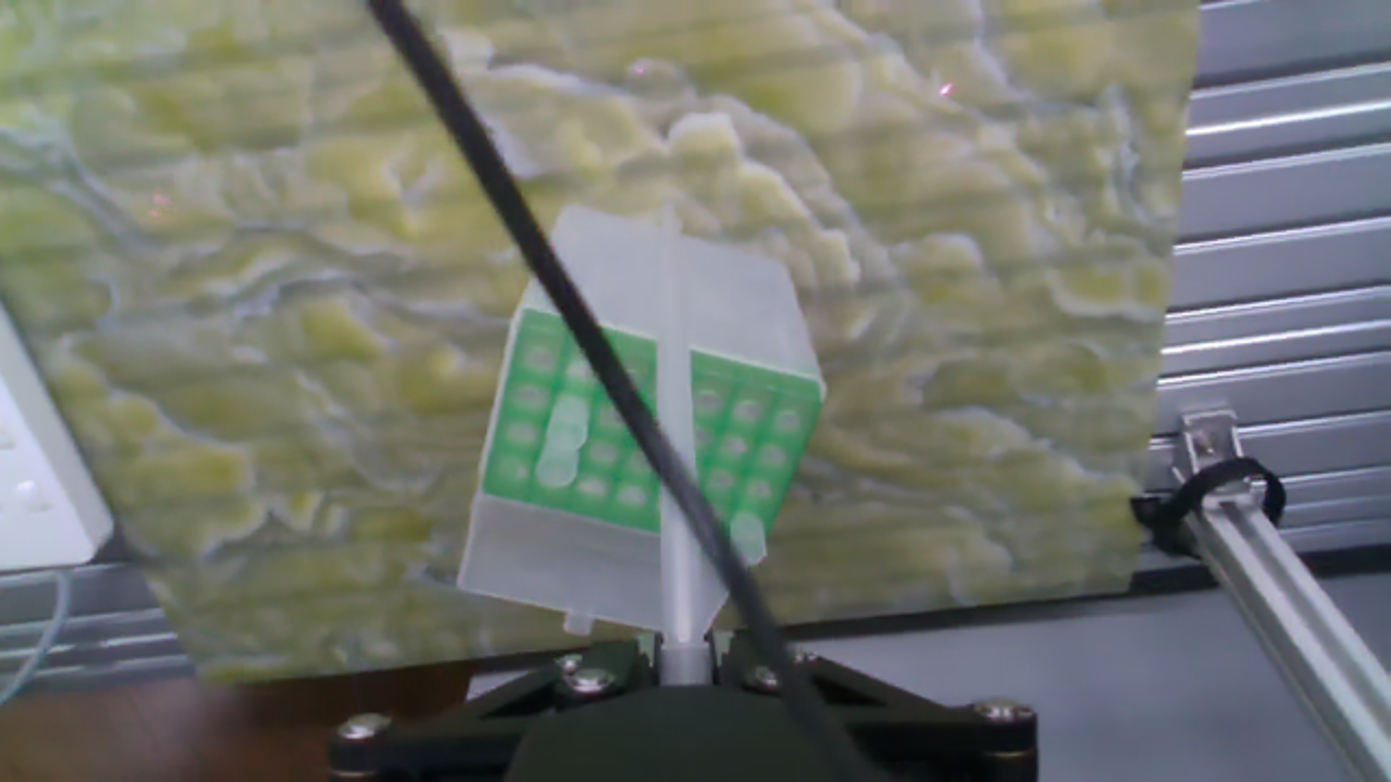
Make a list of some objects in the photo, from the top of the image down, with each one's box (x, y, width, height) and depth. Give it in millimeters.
1. green white tube rack: [459, 206, 365, 435], 406 mm
2. white power strip: [0, 306, 113, 265], 523 mm
3. silver aluminum profile bar: [1176, 411, 215, 371], 434 mm

